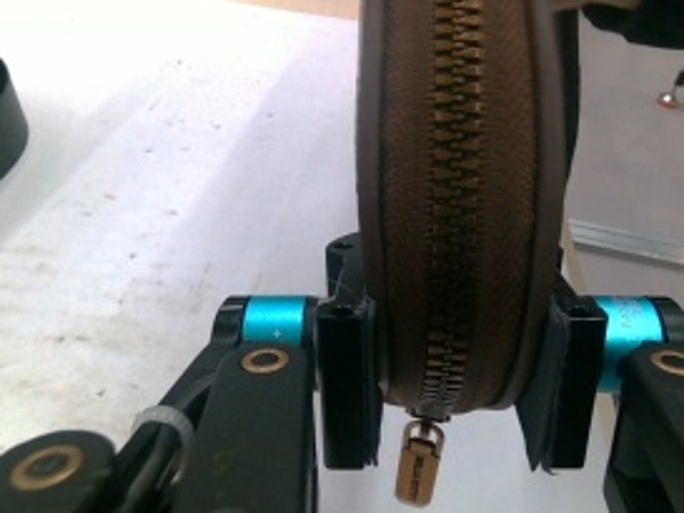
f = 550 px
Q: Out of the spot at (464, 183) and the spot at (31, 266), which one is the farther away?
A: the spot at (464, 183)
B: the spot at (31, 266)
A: B
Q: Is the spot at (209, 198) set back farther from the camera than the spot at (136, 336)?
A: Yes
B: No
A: A
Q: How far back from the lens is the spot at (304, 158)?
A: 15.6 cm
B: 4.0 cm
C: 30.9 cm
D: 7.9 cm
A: C
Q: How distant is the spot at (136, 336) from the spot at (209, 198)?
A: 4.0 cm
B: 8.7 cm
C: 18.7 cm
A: B
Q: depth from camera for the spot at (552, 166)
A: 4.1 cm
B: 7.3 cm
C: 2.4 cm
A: B
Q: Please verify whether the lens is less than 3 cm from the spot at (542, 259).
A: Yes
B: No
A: B
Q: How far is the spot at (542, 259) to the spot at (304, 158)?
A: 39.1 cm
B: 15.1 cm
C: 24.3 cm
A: C
